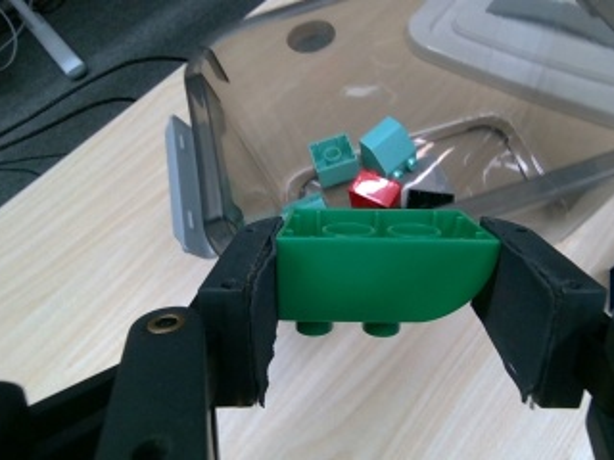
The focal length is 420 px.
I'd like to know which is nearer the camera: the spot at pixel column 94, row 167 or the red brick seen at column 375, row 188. the red brick seen at column 375, row 188
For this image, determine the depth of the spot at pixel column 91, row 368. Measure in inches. 12.0 in
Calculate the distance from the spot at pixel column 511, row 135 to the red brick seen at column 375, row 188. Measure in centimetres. 13.2 cm
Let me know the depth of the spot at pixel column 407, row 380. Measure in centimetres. 25.6 cm
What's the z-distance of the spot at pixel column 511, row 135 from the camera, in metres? 0.320 m
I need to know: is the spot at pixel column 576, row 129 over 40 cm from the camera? no
